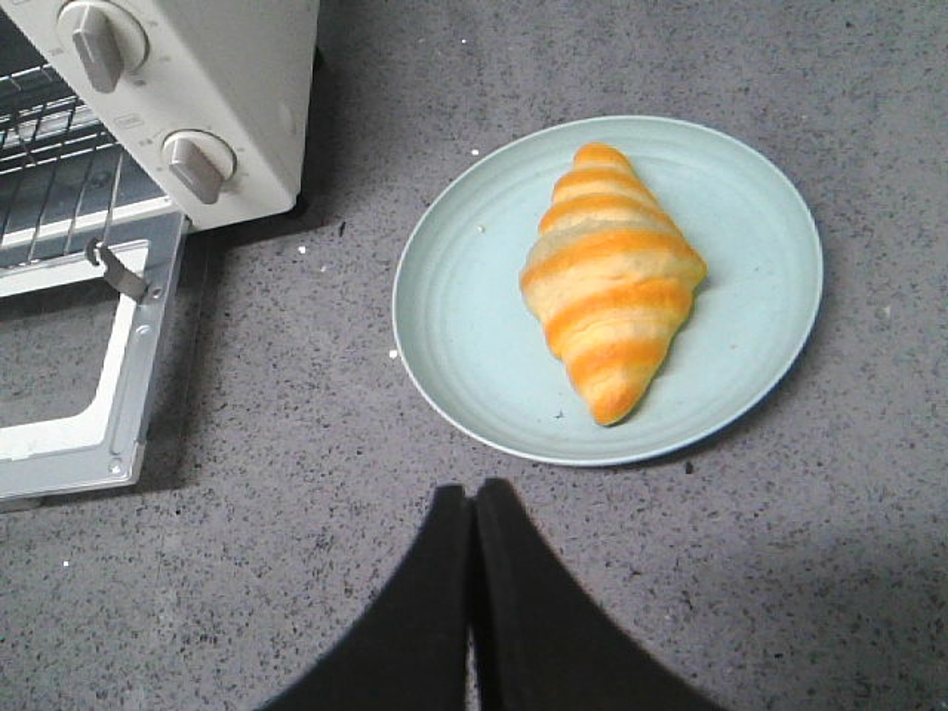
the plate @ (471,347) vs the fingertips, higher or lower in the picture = Higher.
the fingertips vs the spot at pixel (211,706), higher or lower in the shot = Higher.
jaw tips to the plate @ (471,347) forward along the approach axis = 24.8 cm.
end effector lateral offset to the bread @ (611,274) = 6.0 cm right.
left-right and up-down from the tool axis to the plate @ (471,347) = 0.1 cm left, 6.3 cm down.
